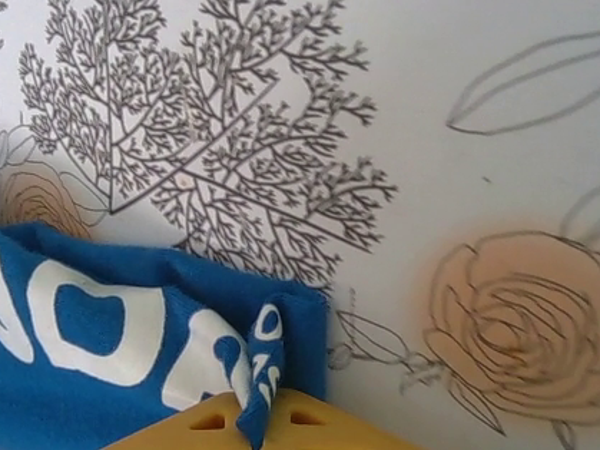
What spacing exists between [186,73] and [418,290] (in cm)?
5.1

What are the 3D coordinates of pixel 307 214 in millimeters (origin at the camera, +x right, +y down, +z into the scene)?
(1, -2, 88)

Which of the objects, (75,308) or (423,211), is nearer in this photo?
(423,211)

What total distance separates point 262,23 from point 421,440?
67mm

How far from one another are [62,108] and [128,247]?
1.28 inches

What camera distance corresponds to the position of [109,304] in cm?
10.4

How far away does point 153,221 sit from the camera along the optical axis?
0.107 m

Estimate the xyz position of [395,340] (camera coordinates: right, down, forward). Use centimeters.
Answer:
(1.4, 1.7, 8.6)

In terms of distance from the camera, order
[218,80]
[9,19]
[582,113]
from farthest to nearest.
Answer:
1. [9,19]
2. [218,80]
3. [582,113]

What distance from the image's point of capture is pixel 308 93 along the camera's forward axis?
0.082m

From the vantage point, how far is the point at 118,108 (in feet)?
0.341

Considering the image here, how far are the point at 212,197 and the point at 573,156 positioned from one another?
0.183 ft

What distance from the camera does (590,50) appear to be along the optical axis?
0.206ft

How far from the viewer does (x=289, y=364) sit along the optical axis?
0.092m

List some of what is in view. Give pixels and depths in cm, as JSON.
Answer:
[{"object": "t-shirt", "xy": [40, 333], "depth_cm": 10.9}]

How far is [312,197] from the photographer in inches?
3.41

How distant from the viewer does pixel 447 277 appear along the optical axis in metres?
0.079

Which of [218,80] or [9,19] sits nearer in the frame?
[218,80]
